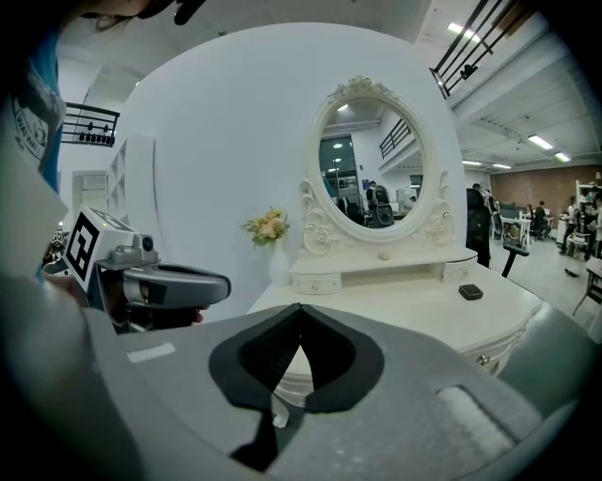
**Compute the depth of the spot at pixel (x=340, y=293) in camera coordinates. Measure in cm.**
About 47.1 cm.

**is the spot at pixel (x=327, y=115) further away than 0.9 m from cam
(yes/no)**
No.

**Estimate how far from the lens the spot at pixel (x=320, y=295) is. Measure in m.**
About 0.479 m.

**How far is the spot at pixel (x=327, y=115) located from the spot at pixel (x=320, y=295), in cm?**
About 70.2 cm.

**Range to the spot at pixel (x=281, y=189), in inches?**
About 23.8 in.

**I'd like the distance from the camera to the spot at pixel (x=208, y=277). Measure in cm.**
About 12.6 cm.

